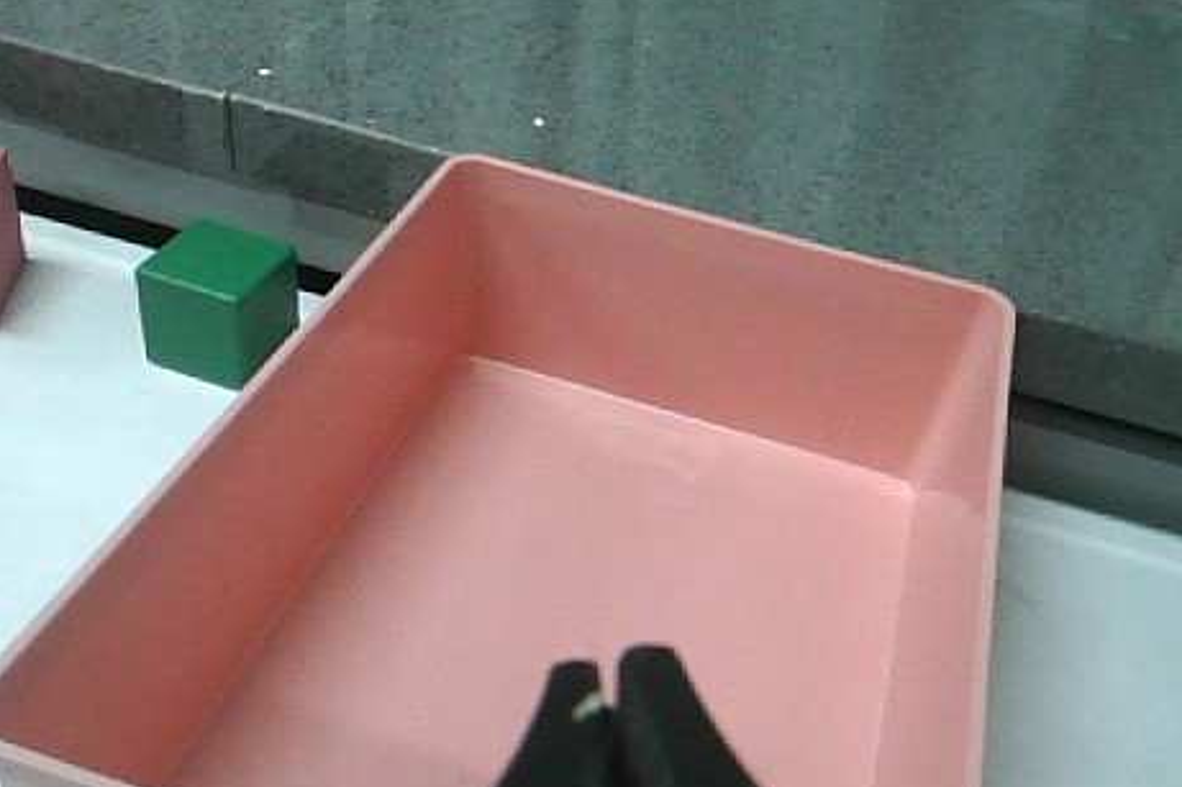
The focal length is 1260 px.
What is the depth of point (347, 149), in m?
0.554
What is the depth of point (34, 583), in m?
0.458
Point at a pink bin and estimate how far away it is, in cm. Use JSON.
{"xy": [924, 667], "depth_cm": 42.0}
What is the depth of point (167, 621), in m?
0.375
